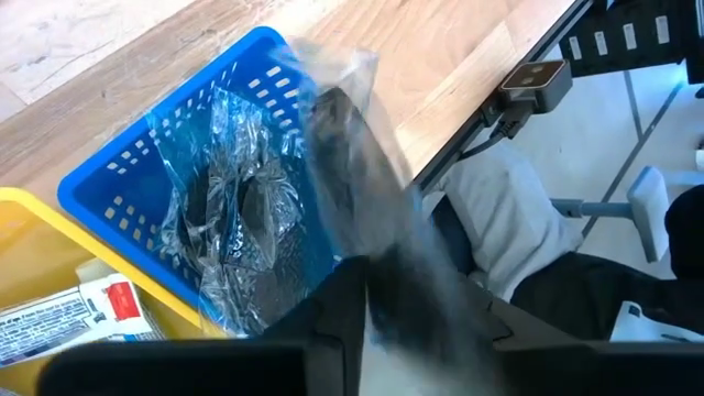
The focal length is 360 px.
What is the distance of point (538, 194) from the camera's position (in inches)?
28.44

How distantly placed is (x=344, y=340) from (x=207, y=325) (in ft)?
0.404

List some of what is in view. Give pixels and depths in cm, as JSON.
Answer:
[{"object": "yellow bin", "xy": [32, 230], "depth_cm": 16.9}]

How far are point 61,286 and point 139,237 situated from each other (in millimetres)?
61

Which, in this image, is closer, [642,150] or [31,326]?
[31,326]

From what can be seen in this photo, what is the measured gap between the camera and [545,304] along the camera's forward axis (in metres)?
0.673

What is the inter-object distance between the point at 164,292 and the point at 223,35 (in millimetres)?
145

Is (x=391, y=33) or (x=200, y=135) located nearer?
(x=200, y=135)

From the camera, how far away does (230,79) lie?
0.174 meters

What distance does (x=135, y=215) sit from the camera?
0.587 feet

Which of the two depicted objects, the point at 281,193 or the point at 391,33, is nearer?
the point at 281,193

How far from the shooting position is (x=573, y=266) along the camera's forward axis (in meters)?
0.716

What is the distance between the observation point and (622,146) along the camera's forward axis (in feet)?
7.427

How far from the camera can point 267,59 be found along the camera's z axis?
0.563 feet

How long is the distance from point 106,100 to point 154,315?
0.112 metres

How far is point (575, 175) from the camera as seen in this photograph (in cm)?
200.0

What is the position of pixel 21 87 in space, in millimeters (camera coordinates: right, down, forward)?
(-153, -52, 162)

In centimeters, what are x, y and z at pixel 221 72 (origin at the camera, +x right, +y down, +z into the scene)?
(-5.9, -5.7, 15.6)
